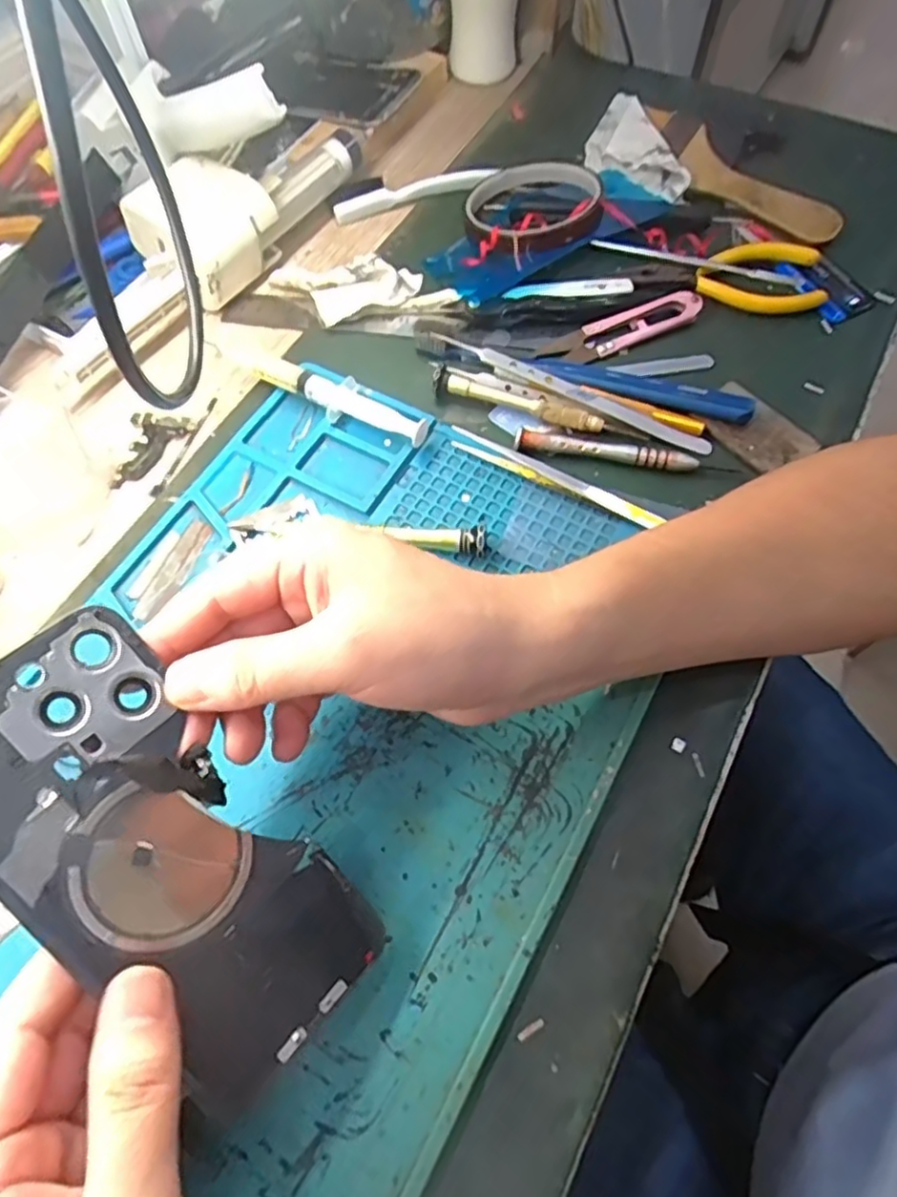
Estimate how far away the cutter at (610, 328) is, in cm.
39.3
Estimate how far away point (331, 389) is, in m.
0.361
